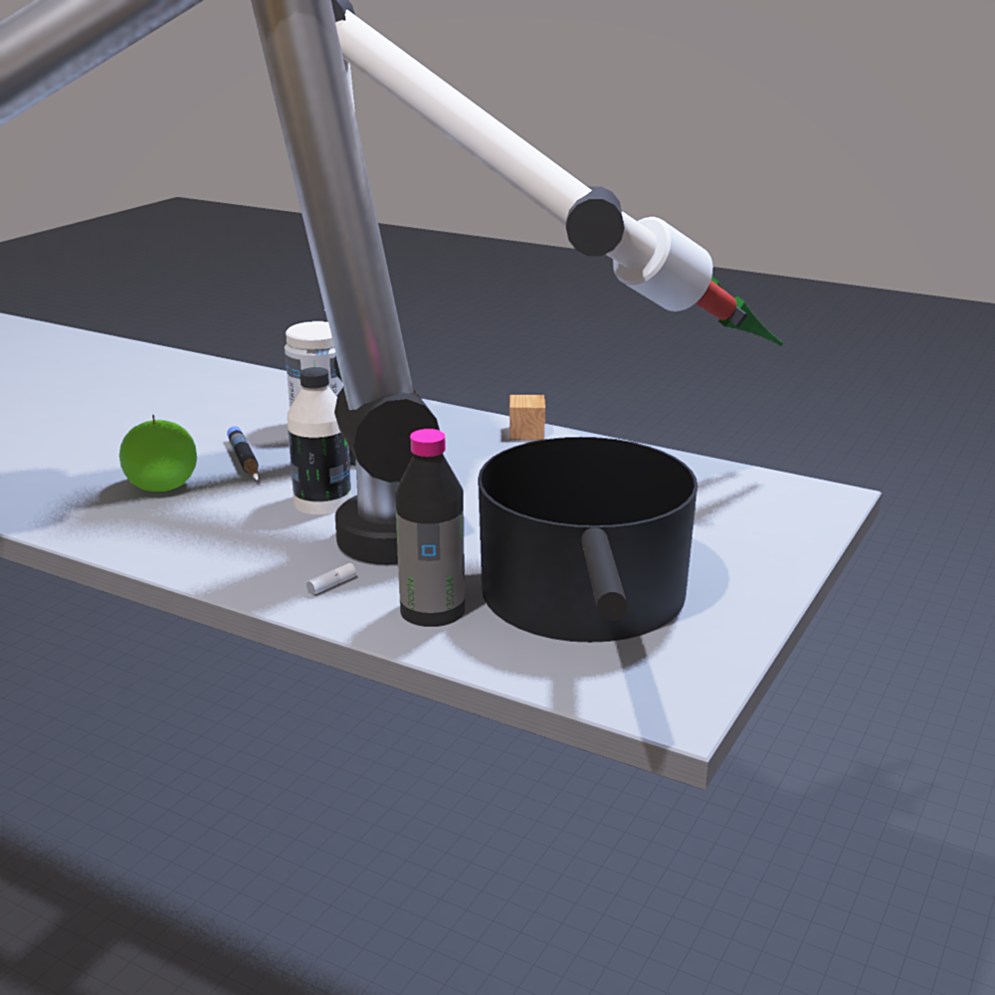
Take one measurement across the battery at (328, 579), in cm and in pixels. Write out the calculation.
True size: about 5.2 cm
Opposite edges: (307, 589), (354, 568)
Size in the image = sqrt((354 - 307)^2 + (589 - 568)^2) = 51 px
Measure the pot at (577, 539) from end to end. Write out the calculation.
True size: about 18.9 cm
Opposite edges: (480, 539), (692, 539)
Size in the image = 692 - 480 = 212 px
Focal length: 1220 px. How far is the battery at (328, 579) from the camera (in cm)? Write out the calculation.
Depth = focal length * true size / size in the image = 1220 * 5.2 / 51 = 124.4 cm
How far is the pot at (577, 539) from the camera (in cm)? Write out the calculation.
Depth = focal length * true size / size in the image = 1220 * 18.9 / 212 = 108.8 cm
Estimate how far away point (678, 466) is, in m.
1.151
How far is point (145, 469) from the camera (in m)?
1.317
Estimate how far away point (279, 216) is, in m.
6.665
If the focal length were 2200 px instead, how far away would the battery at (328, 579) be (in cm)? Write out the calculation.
Depth = focal length * true size / size in the image = 2200 * 5.2 / 51 = 224.3 cm
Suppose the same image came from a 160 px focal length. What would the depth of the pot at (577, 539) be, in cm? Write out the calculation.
Depth = focal length * true size / size in the image = 160 * 18.9 / 212 = 14.3 cm
